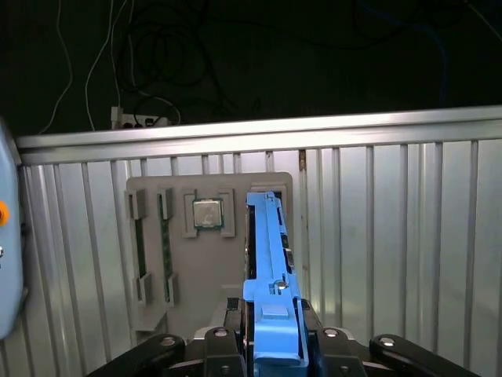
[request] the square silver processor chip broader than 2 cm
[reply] yes
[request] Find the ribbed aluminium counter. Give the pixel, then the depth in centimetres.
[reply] (392, 235), 38.0 cm
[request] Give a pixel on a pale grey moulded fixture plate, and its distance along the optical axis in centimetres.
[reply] (156, 267), 40.0 cm
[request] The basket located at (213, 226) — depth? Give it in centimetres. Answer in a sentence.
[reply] I don't see any basket in this image.
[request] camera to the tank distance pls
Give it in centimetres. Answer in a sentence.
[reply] I'd need a view that shows the tank, and this one doesn't.
